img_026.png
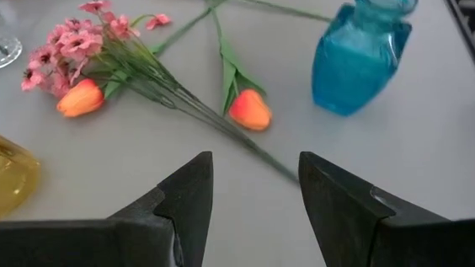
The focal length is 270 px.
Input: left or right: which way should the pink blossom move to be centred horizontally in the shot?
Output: Right.
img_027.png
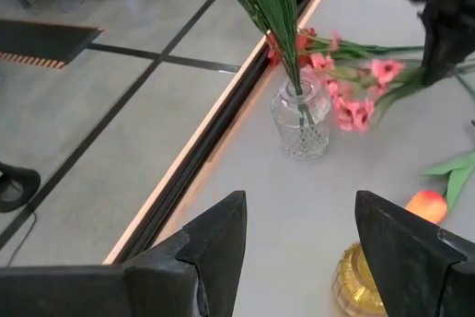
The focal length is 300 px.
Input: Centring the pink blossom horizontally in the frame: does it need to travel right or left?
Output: Left.
